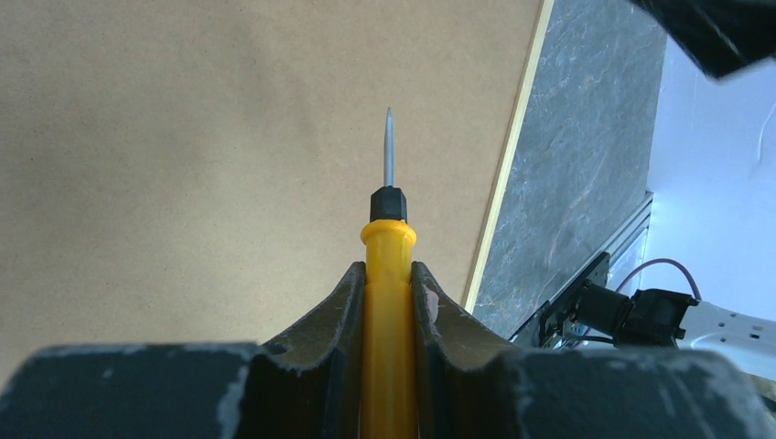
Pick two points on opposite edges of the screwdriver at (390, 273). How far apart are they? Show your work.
True size ≈ 1.4 cm
Edges: (366, 273), (410, 273)
Size in pixels = 410 - 366 = 44 px
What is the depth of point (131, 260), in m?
0.181
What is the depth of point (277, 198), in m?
0.223
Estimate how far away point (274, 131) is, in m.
0.212
